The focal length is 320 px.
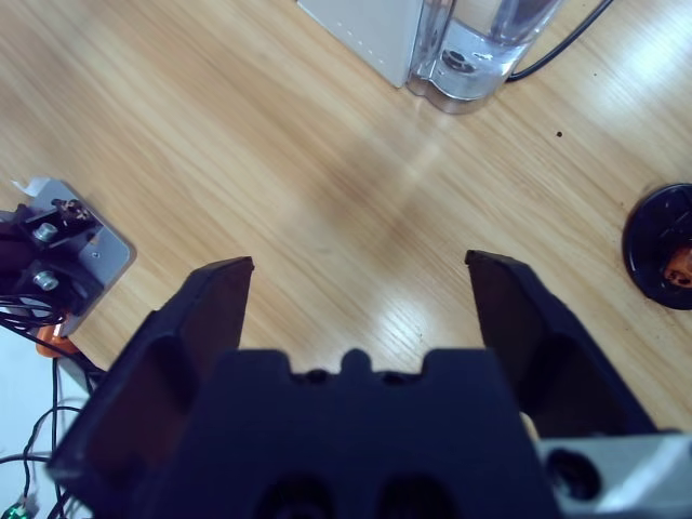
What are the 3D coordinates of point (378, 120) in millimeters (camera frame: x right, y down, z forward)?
(21, -139, 289)

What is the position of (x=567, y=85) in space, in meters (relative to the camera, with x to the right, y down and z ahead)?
(0.189, -0.168, 0.282)

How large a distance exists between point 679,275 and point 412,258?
21.0 centimetres

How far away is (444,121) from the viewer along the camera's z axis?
0.287m

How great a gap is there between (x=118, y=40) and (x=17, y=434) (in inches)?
15.84

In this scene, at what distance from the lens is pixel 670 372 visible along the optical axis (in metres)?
0.282

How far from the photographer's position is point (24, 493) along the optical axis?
0.303 meters

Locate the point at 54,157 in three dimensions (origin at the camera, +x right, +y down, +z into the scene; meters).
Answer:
(-0.288, -0.113, 0.300)

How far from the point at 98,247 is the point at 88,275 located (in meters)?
0.027

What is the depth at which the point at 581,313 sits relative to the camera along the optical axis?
284mm

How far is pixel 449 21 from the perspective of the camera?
0.648 ft

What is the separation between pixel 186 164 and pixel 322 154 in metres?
0.126

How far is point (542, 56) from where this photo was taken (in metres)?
0.282

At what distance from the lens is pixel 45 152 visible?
300mm

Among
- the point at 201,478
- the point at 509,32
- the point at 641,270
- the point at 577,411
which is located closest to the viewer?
the point at 201,478

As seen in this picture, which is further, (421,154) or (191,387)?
(421,154)

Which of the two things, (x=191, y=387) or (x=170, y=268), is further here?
(x=170, y=268)

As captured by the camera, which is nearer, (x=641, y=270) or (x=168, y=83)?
(x=641, y=270)

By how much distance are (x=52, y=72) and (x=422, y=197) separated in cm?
37.9

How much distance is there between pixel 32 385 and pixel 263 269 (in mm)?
262

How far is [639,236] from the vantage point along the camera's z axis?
27.4cm

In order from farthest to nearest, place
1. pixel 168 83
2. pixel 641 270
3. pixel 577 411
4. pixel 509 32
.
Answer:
1. pixel 168 83
2. pixel 641 270
3. pixel 509 32
4. pixel 577 411

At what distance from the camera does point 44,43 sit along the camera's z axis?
300mm
